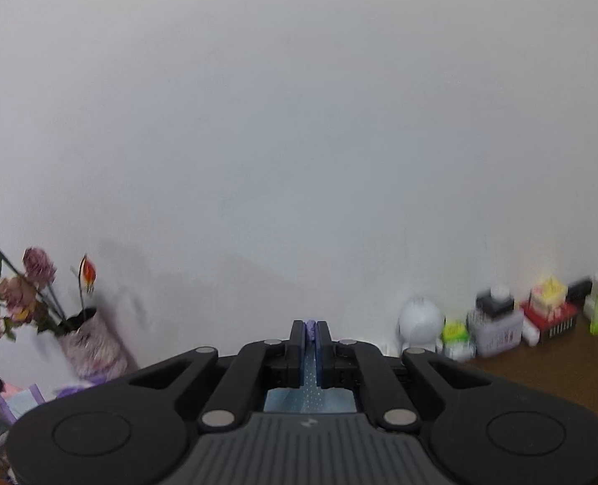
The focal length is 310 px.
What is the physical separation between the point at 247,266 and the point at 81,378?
44.6 cm

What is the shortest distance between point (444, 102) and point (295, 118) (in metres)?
0.252

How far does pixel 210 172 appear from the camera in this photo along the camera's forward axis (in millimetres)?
500

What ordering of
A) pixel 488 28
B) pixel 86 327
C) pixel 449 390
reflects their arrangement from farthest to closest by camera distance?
pixel 86 327 > pixel 488 28 > pixel 449 390

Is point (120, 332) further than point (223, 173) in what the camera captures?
Yes

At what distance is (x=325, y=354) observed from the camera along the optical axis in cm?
9.7

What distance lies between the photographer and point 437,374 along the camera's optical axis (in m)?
0.070

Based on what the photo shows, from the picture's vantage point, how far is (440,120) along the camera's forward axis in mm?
450

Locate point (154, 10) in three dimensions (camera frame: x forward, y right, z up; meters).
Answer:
(0.405, -0.271, 0.430)

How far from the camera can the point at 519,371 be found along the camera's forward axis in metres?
0.417

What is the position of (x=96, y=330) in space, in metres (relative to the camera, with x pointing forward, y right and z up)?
(0.532, -0.428, -0.181)

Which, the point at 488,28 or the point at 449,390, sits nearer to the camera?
the point at 449,390

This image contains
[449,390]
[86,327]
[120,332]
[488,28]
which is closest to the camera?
[449,390]

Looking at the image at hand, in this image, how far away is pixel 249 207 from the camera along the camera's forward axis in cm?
51.5

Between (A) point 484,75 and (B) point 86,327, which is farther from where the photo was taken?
(B) point 86,327

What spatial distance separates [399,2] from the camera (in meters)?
0.386

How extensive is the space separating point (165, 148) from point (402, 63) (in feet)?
1.396

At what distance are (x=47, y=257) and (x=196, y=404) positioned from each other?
53.3 centimetres

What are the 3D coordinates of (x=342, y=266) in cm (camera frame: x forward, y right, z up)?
(53.8, 7.6, -4.1)

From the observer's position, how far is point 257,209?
51.6 centimetres

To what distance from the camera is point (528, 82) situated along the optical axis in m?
0.404

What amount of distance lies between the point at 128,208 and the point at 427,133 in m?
0.553

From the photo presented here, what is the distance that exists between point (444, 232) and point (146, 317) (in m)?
0.620
